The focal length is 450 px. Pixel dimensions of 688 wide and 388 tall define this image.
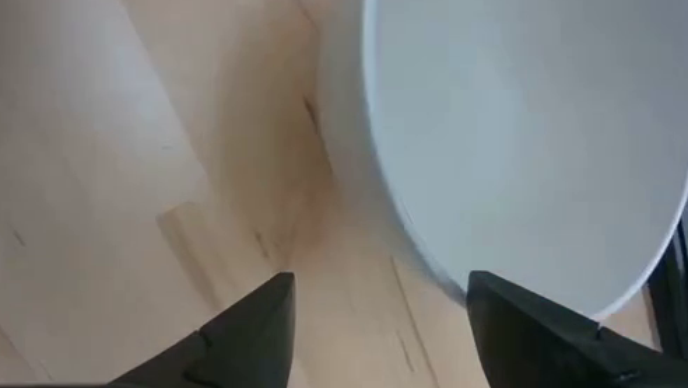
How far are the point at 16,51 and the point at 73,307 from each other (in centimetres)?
7.3

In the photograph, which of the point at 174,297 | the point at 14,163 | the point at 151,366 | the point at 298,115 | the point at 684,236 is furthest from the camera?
the point at 684,236

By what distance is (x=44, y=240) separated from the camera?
0.126 metres

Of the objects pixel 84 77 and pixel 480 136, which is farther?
pixel 480 136

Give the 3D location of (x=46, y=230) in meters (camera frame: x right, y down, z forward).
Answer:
(-0.085, 0.010, 0.127)

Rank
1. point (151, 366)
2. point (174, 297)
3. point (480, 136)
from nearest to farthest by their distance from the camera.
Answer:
point (151, 366)
point (174, 297)
point (480, 136)

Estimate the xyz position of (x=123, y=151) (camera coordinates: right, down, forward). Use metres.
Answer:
(-0.067, -0.013, 0.136)

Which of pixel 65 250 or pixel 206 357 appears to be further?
pixel 65 250

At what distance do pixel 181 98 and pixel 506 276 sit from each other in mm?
125

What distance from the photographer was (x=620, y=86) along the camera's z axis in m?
0.180

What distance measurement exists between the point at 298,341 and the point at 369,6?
120 millimetres

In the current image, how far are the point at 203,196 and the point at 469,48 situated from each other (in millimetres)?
119

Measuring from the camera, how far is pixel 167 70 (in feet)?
0.467

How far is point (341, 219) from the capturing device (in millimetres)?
177

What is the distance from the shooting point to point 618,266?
0.161 m

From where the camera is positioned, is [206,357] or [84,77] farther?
[84,77]

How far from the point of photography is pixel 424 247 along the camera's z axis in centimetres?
10.7

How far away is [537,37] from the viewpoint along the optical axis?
183 mm

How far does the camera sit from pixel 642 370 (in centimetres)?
6.0

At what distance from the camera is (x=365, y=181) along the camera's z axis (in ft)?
0.365

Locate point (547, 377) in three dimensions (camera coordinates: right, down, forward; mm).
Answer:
(33, 30, 73)

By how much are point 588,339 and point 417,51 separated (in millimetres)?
131

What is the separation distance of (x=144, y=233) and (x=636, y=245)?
6.74 inches
